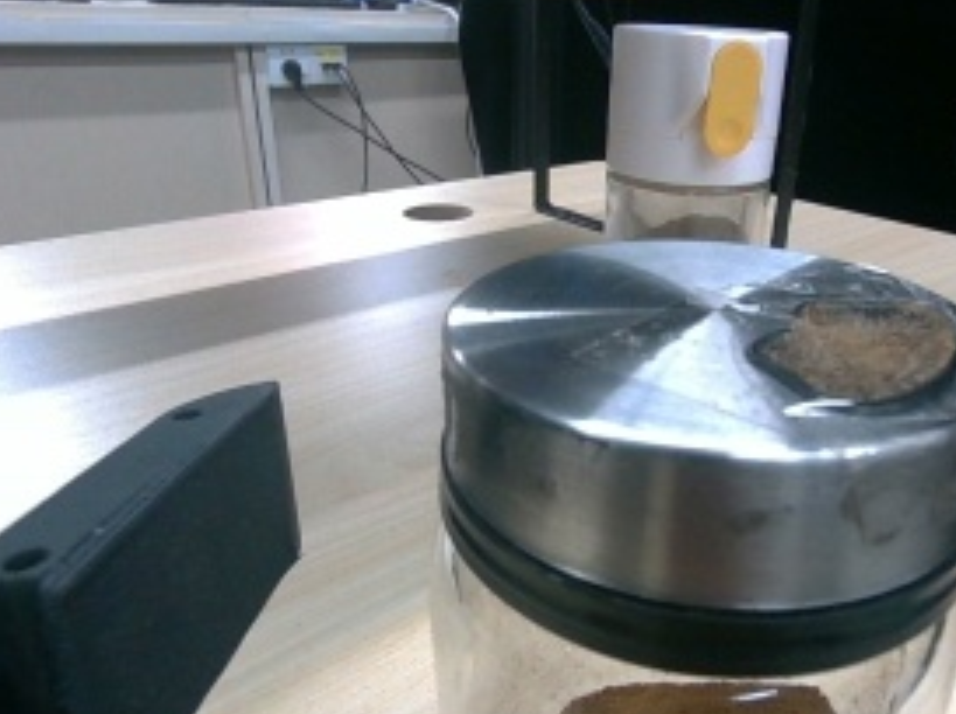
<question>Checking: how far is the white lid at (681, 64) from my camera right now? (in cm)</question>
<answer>Roughly 26.8 cm</answer>
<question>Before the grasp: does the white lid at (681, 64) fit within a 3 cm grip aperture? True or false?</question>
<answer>False</answer>
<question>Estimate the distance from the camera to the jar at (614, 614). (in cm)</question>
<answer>Roughly 8.1 cm</answer>
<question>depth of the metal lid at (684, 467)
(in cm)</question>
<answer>Roughly 7.4 cm</answer>
